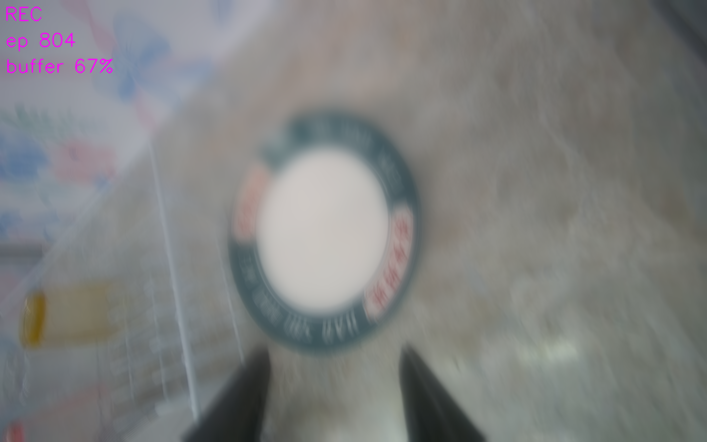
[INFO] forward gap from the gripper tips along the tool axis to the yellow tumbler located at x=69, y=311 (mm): 182
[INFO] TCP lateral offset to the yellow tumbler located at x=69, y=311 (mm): left by 347
